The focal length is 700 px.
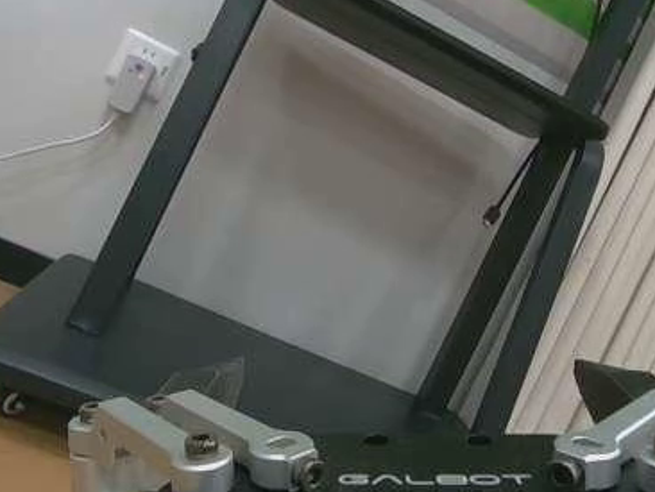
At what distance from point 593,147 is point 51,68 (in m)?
0.79

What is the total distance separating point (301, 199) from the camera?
115.3cm

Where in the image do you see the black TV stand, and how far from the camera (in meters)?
(351, 199), 1.166 meters

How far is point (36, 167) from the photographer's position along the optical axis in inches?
42.37

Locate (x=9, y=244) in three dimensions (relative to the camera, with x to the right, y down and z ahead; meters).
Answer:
(-0.476, -0.003, 1.088)

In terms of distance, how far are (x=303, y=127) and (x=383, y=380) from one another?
459 millimetres

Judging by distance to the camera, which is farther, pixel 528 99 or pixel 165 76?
pixel 165 76

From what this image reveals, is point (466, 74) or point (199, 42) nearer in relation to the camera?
point (466, 74)

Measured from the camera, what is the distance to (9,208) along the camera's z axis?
108.2cm

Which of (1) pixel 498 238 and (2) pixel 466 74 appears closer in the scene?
(2) pixel 466 74

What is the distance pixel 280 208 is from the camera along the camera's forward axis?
3.772ft

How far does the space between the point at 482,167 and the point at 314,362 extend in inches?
17.11

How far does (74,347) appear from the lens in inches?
30.09

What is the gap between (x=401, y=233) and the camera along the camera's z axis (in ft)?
3.91

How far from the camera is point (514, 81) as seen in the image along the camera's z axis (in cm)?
85.4

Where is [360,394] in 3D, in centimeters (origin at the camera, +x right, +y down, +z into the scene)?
(5.0, 22.2, 105.8)

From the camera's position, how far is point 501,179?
3.943 ft

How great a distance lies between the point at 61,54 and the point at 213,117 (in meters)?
0.24
